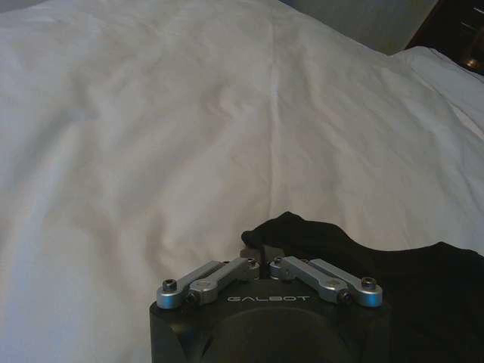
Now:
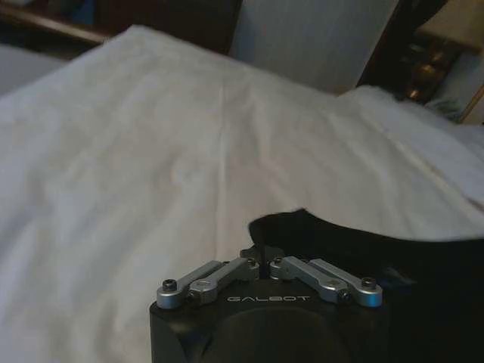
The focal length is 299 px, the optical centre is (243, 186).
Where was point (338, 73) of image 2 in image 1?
[386, 35]
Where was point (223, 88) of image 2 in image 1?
[272, 25]
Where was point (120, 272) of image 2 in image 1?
[169, 188]
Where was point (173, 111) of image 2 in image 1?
[221, 39]
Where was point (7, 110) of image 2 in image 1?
[45, 10]
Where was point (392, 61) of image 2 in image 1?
[450, 25]
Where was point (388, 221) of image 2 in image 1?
[448, 185]
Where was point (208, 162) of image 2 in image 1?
[259, 94]
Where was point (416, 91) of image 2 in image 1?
[474, 61]
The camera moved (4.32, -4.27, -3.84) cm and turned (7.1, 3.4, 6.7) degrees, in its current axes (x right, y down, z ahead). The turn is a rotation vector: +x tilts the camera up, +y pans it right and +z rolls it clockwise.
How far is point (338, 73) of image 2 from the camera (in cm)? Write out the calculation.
In image 1: (386, 35)
Lens distortion: small
With the camera's turn undone = (386, 35) rotated by (-7.1, -3.4, -6.7) degrees = (343, 69)
Parallax in x = 343 - 338 = 5 px, too small to triangulate
Estimated depth ≈ 327.3 cm
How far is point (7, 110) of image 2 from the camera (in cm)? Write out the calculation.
In image 1: (45, 10)
Lens distortion: small
With the camera's turn undone = (45, 10) rotated by (-7.1, -3.4, -6.7) degrees = (14, 75)
Parallax in y = 75 - 110 = -35 px
Pixels from centre = 75 - 186 = -111 px
Depth = (focal length × move down - pixels from centre × move ahead) / parallax = (299 × (-4.27) - (-111) × (-3.84)) / (-35) = (-1276.73 - 426.24) / (-35) = -1702.97 / (-35) = 48.7 cm
